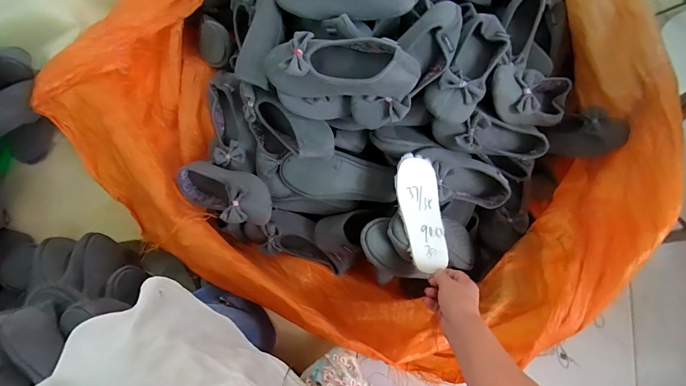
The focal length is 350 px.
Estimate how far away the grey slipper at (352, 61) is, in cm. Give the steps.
Edges: (265, 63), (419, 66)
Physical size across the view ≈ 23.9 cm
Apparent size = √((419 − 265)² + (66 − 63)²) = 154 px
Depth = focal length × physical size / apparent size = 350 × 23.9 / 154 = 54.3 cm
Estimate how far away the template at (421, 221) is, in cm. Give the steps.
Edges: (411, 152), (429, 274)
Physical size across the view ≈ 21.2 cm
Apparent size = √((429 − 411)² + (274 − 152)²) = 123 px
Depth = focal length × physical size / apparent size = 350 × 21.2 / 123 = 60.3 cm
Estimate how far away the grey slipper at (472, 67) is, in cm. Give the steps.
Edges: (497, 19), (437, 119)
Physical size across the view ≈ 20.4 cm
Apparent size = √((497 − 437)² + (119 − 19)²) = 117 px
Depth = focal length × physical size / apparent size = 350 × 20.4 / 117 = 61.0 cm
